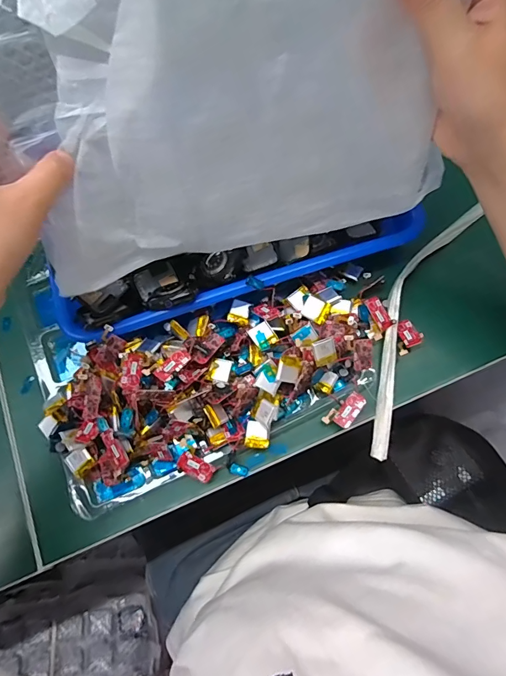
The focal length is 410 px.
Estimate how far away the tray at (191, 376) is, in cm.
33.3
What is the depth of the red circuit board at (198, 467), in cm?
31.6
